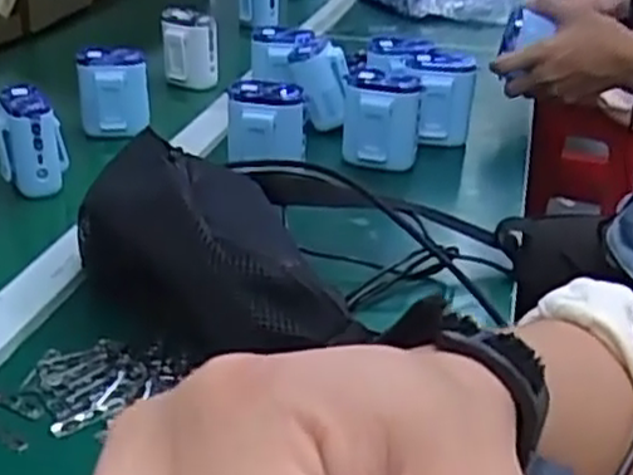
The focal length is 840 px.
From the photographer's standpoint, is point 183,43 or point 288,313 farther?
point 183,43

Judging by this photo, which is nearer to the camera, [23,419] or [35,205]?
[23,419]

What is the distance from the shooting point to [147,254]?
0.47m

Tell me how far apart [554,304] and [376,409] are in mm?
222

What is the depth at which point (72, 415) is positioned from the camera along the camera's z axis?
0.46 m

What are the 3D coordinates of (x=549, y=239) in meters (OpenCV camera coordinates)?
(0.300, 0.003, 1.107)

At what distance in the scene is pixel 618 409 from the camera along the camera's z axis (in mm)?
315

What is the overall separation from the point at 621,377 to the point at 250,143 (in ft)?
1.48

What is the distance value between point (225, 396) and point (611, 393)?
22.1 cm

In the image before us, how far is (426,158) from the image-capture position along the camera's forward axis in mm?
813

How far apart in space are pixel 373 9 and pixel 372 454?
1.23m

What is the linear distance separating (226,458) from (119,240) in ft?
1.22

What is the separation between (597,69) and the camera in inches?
31.56

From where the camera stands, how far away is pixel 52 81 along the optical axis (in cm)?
124.0

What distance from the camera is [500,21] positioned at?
1251mm

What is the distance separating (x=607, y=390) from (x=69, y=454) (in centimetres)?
27.0

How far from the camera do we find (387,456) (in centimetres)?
14.3

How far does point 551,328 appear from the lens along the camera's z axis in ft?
1.11

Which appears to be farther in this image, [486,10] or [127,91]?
[486,10]

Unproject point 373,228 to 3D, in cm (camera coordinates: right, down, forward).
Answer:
(4.6, -0.7, 68.2)

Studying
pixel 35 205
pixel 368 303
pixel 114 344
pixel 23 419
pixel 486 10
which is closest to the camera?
pixel 23 419

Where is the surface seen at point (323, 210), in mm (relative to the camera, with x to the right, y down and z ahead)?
(5, -21, 643)

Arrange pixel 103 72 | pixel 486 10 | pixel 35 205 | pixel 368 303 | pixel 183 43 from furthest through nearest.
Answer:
pixel 486 10, pixel 183 43, pixel 103 72, pixel 35 205, pixel 368 303
